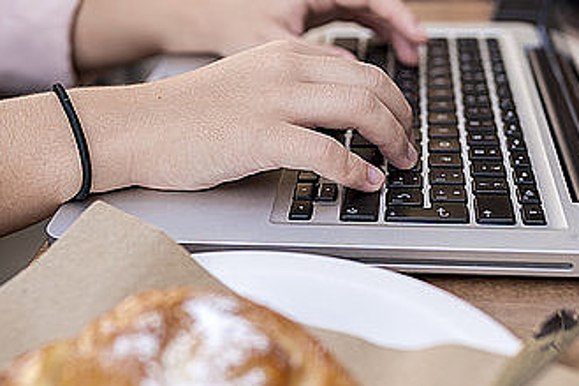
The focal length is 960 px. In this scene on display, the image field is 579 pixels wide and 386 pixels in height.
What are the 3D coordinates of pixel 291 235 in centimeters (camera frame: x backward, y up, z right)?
(-55, -2, 0)

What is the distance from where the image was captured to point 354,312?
0.47 metres

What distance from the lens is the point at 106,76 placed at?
996 millimetres

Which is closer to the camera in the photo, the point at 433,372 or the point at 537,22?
the point at 433,372

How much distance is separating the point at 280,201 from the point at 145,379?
24cm

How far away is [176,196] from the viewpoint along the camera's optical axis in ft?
1.93

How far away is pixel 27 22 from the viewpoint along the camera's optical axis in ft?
3.09

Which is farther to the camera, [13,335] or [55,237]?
[55,237]

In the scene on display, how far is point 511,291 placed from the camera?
0.53 metres

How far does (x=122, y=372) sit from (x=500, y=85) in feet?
1.69

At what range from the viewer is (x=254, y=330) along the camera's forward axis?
0.39 metres

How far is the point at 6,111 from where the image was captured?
0.60m

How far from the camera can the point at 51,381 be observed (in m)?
0.37

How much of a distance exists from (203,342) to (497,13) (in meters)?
0.74

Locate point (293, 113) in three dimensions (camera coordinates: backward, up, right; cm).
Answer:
(-59, 5, 0)

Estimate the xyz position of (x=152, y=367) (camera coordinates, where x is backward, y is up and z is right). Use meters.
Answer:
(-0.37, -0.07, -0.05)

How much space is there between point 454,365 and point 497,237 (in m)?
0.14

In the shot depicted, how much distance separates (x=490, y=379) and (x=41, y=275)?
0.21m

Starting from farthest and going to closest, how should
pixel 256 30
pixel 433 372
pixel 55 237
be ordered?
pixel 256 30 → pixel 55 237 → pixel 433 372

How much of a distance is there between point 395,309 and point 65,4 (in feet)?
1.96

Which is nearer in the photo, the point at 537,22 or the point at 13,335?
the point at 13,335

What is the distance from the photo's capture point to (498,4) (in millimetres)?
1050

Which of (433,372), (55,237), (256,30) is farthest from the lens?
(256,30)
